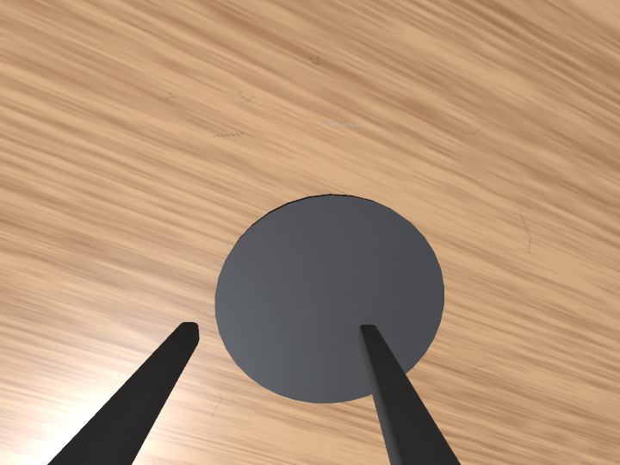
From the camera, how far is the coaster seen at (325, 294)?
12.3 cm.
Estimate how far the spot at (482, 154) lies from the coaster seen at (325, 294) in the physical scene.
Roughly 8.0 cm in a straight line.
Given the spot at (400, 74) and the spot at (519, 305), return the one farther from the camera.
The spot at (519, 305) is more distant.
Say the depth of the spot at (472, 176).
11.7 cm from the camera.
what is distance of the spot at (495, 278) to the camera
It's about 12.9 cm away.
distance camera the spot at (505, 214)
I'd estimate 12.2 cm.
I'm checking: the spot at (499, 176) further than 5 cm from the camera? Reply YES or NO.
YES
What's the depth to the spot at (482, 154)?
11.5 cm.
